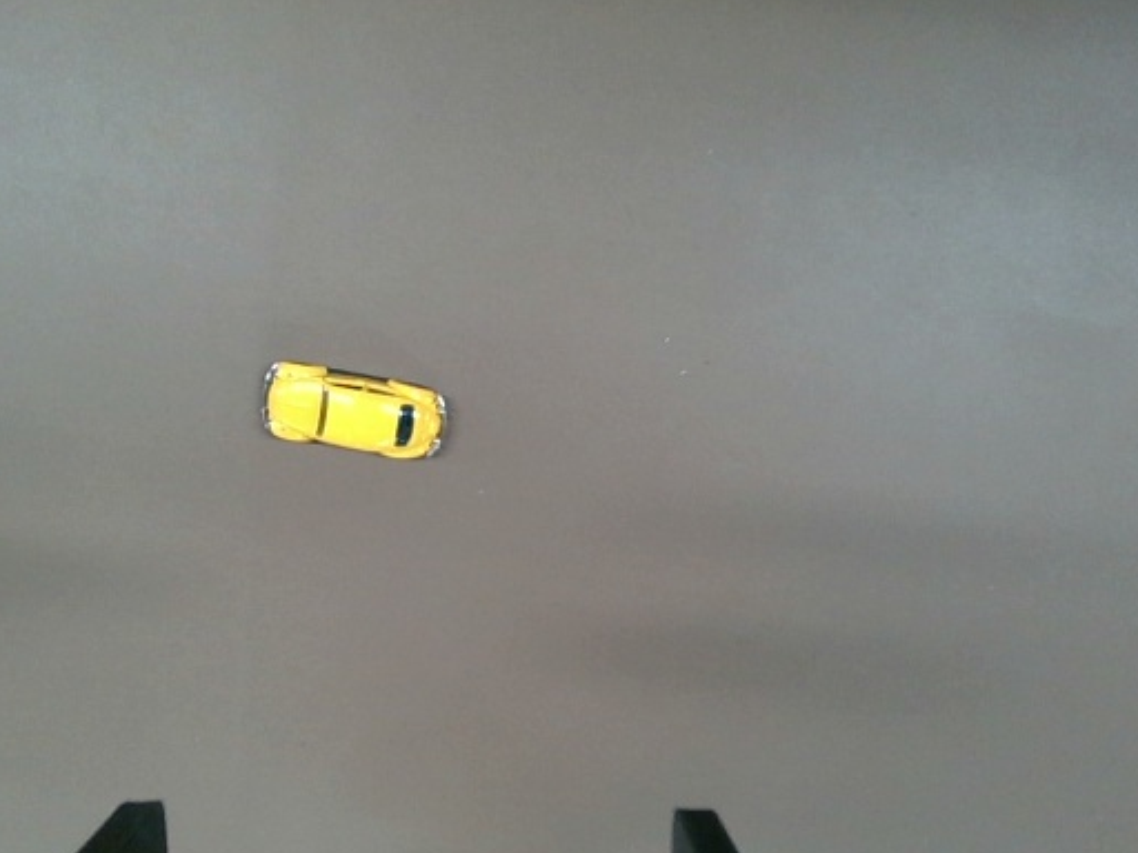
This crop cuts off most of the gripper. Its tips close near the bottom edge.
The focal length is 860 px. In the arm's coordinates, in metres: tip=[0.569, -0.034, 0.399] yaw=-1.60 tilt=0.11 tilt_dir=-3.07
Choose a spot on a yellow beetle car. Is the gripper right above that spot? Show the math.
Yellow beetle car: at (316, 405)
Where the gripper would land: (453, 470)
Error right in the picture ≈ -0.079 m
Error up in the picture ≈ 0.046 m
Picture right, in the arm's axes = (cos(yaw), sin(yaw)) = (cos(-1.60), sin(-1.60)) = (-0.029, -1.000)
Picture up, in the arm's axes = (-sin(yaw), cos(yaw)) = (1.000, -0.029)
Move = error right × picture right + error up × picture up = -0.079 × (-0.029, -1.000) + 0.046 × (1.000, -0.029) = (0.048, 0.078) m
New position = tip + move = (0.569, -0.034) + (0.048, 0.078) = (0.617, 0.044) m
Distance to move = √(0.048² + 0.078²) = 0.092 m
Lined up (within 0.02 m)? 0.092 ≥ 0.02, so no
